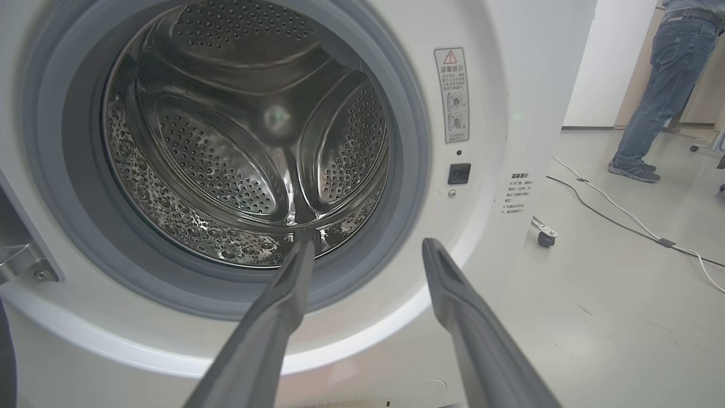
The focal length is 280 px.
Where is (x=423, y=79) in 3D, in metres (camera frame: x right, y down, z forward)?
(0.050, -0.115, 0.228)

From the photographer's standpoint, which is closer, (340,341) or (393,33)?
(393,33)

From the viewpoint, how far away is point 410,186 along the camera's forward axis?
27.3 centimetres

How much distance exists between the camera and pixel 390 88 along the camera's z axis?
0.225 m

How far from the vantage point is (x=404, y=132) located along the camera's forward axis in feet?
0.792

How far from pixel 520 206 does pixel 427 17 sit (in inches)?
8.12

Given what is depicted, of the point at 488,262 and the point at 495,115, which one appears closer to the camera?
the point at 495,115

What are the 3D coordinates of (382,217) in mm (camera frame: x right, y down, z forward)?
(21, 0, 293)

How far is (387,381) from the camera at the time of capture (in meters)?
0.430

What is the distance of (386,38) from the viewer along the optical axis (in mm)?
205

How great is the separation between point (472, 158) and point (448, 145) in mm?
30

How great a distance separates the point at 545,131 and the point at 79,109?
0.405 metres

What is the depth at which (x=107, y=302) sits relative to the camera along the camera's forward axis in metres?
0.270

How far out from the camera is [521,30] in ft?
0.683

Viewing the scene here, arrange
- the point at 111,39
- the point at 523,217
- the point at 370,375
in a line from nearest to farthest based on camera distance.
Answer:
the point at 111,39 → the point at 523,217 → the point at 370,375

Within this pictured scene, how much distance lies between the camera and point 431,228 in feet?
0.994

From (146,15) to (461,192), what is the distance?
30.6 cm

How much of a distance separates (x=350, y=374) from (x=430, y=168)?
31.4cm

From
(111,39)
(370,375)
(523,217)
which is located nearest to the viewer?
(111,39)

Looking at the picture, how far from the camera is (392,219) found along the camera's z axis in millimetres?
291

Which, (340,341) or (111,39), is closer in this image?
(111,39)

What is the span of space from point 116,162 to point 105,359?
0.699 feet

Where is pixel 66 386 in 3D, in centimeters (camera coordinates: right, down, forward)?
(-34.3, 19.6, 29.6)
